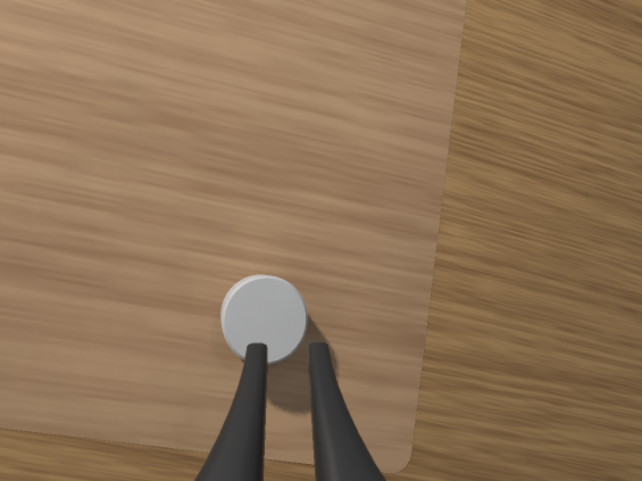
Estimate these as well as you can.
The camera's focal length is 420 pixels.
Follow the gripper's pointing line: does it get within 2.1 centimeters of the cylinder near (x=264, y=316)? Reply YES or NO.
NO
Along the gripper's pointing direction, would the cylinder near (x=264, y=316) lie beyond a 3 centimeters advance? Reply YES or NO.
YES
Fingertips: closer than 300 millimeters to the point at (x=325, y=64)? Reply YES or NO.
YES
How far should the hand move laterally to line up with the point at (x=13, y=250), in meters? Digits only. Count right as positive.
-0.122
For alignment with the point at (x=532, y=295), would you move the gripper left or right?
right
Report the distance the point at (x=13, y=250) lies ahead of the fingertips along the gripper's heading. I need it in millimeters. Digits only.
72
